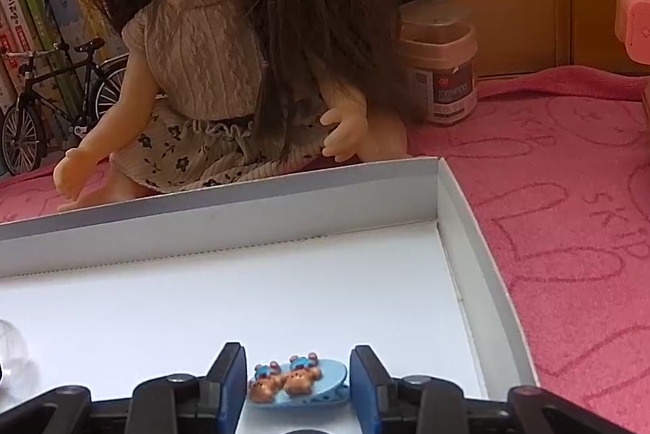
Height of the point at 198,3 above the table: 10.3 centimeters.
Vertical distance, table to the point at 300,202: 2.1 centimeters.
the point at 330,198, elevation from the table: 2.1 centimeters.
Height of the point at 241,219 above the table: 1.7 centimeters.
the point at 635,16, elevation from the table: 8.7 centimeters.
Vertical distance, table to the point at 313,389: 2.4 centimeters.
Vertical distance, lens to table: 14.9 centimeters.
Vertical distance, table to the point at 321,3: 9.5 centimeters.
